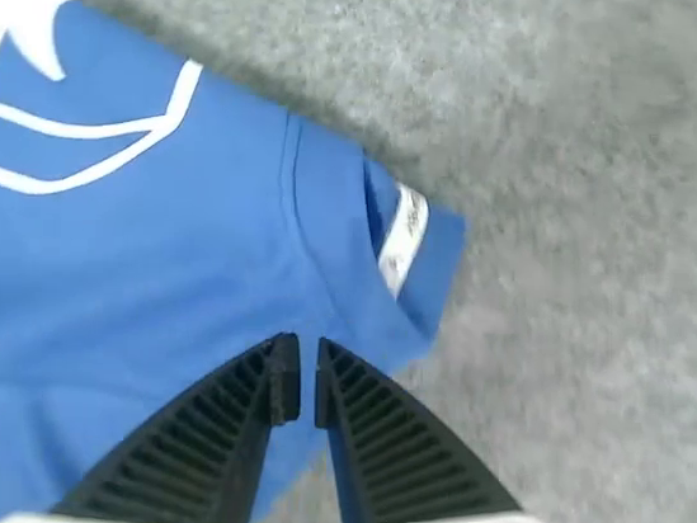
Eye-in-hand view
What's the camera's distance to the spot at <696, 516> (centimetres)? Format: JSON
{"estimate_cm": 25.0}
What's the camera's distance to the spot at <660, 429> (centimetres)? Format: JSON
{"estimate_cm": 23.3}
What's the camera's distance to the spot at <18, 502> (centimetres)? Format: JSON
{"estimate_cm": 18.9}
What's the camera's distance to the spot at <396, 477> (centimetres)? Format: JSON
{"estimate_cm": 9.0}
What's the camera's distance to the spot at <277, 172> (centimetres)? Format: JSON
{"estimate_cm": 17.3}
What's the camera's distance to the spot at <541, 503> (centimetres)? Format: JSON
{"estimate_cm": 23.8}
